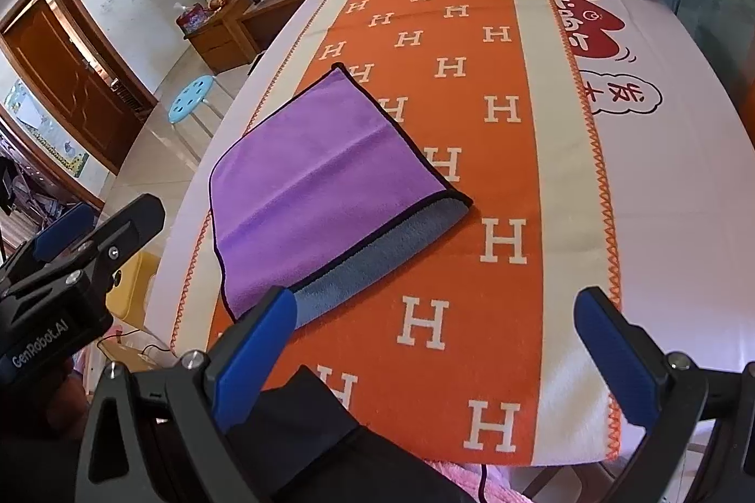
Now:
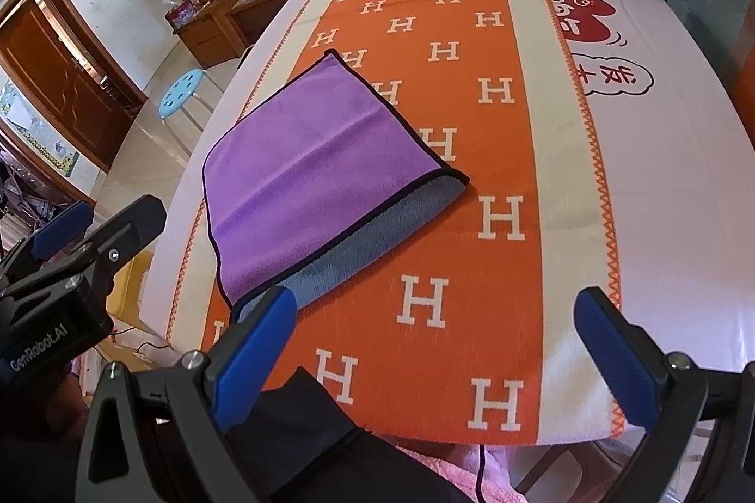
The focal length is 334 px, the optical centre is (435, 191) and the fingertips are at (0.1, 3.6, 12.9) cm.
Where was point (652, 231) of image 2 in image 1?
[656, 256]
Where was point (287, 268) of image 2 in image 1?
[289, 285]
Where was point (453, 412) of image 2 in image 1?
[449, 433]
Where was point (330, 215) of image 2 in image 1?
[334, 234]
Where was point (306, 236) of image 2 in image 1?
[309, 254]
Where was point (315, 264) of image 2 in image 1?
[317, 282]
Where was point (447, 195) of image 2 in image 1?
[450, 217]
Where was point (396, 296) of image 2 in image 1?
[397, 317]
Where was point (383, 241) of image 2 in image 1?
[385, 262]
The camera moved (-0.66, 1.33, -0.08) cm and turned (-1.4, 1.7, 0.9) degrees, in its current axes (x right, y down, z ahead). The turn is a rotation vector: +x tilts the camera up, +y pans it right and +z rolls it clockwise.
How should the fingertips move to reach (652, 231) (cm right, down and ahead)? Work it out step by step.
Match in image 1: (656, 256)
Lens distortion: too large to triangulate
Estimated depth ~ 27.8 cm
Right of the camera ~ 21.6 cm
Down from the camera ~ 3.9 cm
From the fingertips = (right, down, depth) - fingertips = (21.6, 3.9, 27.8) - (0.1, 3.6, 12.9) = (21.5, 0.3, 14.9) cm
Between the fingers? no
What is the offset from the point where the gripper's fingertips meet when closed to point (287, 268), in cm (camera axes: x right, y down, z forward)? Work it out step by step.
Match in image 1: (289, 285)
Lens distortion: too large to triangulate
Estimated depth ~ 32.0 cm
Right of the camera ~ -15.6 cm
Down from the camera ~ 8.0 cm
From the fingertips = (right, down, depth) - fingertips = (-15.6, 8.0, 32.0) - (0.1, 3.6, 12.9) = (-15.7, 4.4, 19.1) cm
Between the fingers? no
